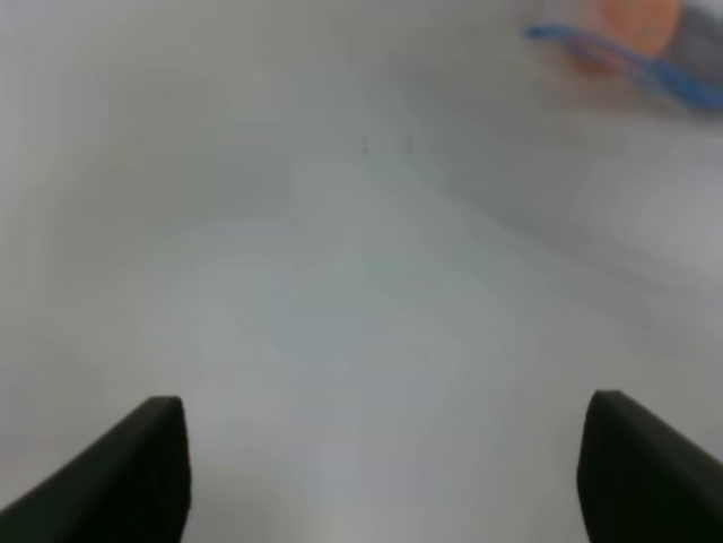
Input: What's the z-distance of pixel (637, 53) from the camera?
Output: 0.564 m
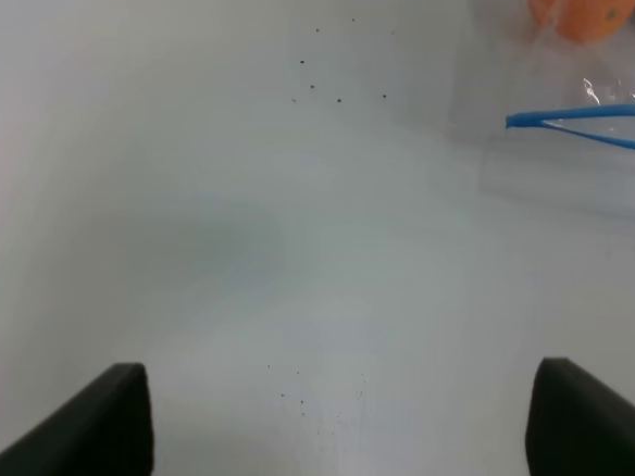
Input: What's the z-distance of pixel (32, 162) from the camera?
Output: 0.437 m
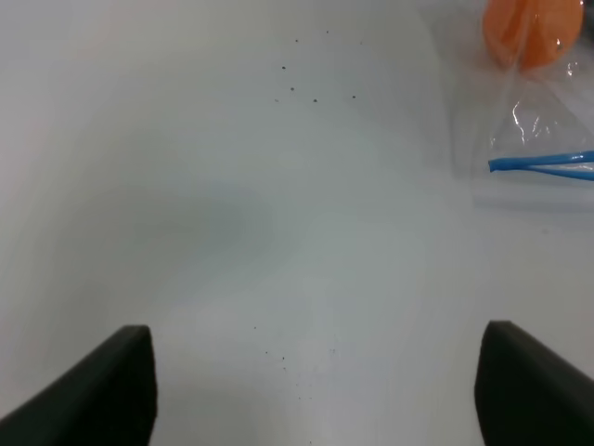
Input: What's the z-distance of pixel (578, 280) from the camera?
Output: 0.406 m
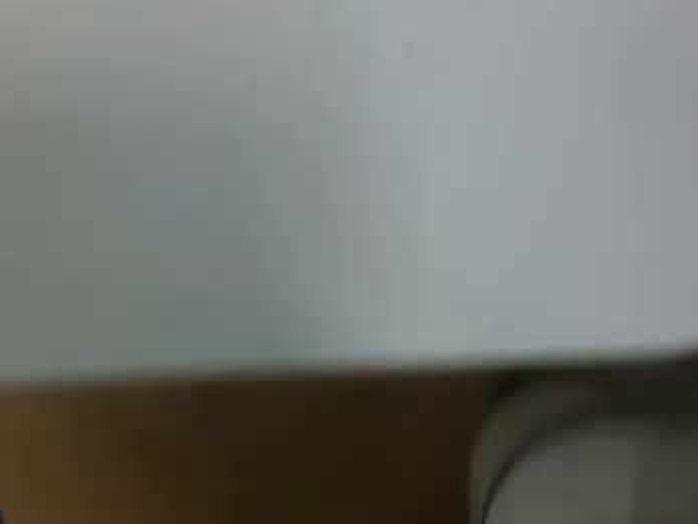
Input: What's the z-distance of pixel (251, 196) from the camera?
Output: 0.287 m
